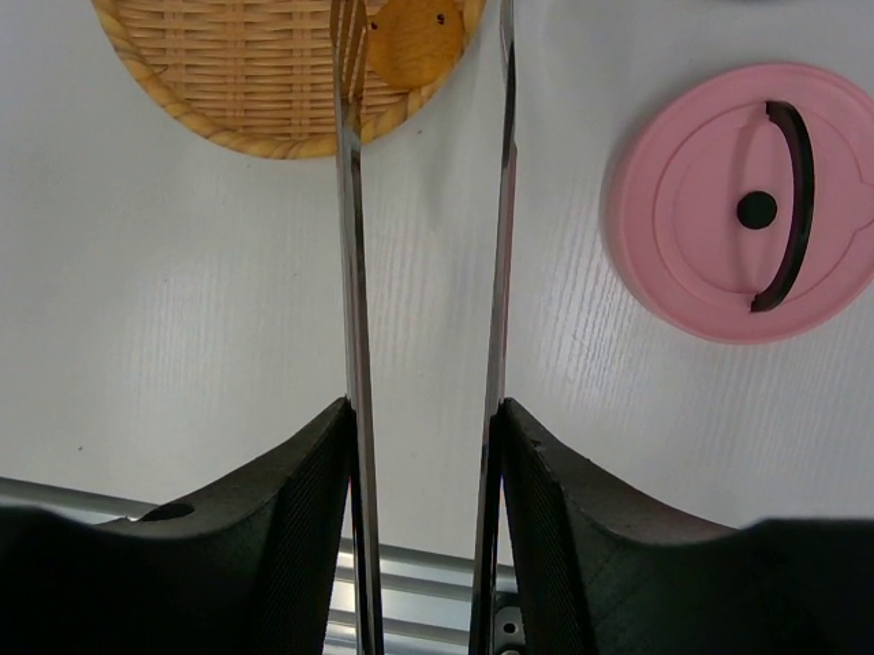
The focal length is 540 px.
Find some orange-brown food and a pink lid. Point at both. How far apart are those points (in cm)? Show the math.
Orange-brown food: at (417, 34), depth ~ 22.0 cm
Pink lid: at (717, 163), depth ~ 23.3 cm
Gap in the image plane ~ 14.0 cm
Depth gap = 23.3 - 22.0 = 1.3 cm
Total distance = sqrt(gap in the image plane**2 + depth gap**2) = sqrt(14.0**2 + 1.3**2) = 14.1 cm
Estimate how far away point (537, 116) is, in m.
0.249
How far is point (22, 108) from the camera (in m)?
0.266
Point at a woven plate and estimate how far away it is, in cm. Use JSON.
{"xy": [238, 68], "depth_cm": 24.0}
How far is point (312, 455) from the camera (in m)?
0.098
